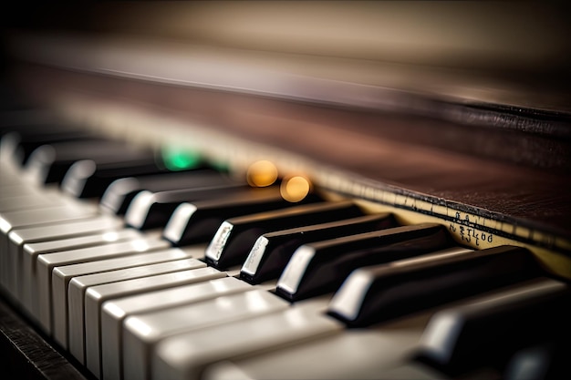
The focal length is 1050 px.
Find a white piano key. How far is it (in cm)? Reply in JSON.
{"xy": [112, 293], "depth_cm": 37.3}
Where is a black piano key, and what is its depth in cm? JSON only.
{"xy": [427, 282], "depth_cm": 35.9}
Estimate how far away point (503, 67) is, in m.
0.44
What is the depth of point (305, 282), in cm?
37.1
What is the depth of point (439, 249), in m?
0.40
